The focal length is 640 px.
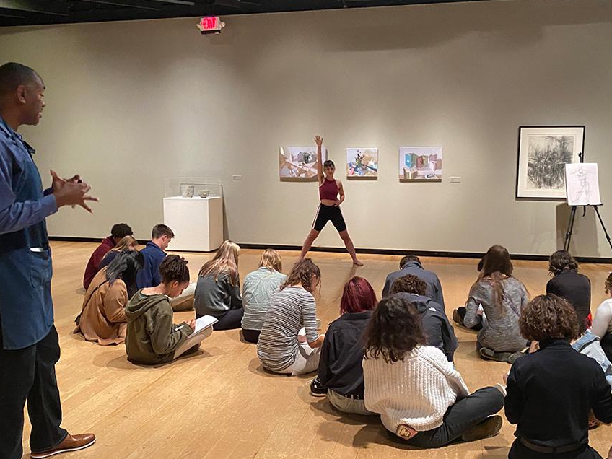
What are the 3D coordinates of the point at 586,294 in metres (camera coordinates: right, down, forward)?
(2.24, 0.52, 5.16)

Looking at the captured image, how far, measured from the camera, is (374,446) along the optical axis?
12.0 ft

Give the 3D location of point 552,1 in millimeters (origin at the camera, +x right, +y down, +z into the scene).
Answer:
(3845, -3566, 10073)

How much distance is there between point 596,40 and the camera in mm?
9979

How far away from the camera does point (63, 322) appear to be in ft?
21.2

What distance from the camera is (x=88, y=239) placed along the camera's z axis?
12.5 metres

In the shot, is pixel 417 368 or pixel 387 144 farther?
pixel 387 144

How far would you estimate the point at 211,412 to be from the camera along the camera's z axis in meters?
4.17

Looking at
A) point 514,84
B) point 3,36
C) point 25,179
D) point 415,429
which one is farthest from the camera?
point 3,36

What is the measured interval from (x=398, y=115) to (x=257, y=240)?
11.0ft

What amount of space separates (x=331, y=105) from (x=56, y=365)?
284 inches

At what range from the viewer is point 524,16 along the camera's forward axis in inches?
401

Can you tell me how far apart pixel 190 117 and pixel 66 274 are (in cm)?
404

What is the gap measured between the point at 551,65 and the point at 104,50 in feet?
26.0

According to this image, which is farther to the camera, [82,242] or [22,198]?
[82,242]

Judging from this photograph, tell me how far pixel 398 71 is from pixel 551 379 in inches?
333

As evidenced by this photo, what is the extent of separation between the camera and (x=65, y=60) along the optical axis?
12.2 m

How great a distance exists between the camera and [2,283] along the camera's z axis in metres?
2.83

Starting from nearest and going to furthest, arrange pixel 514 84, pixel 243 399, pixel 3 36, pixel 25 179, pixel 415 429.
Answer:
pixel 25 179 → pixel 415 429 → pixel 243 399 → pixel 514 84 → pixel 3 36

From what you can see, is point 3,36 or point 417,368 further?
point 3,36

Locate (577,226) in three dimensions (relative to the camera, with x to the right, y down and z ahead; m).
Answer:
(4.36, -0.04, 10.35)

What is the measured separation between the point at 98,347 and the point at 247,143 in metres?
6.51

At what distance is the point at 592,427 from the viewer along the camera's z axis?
396cm
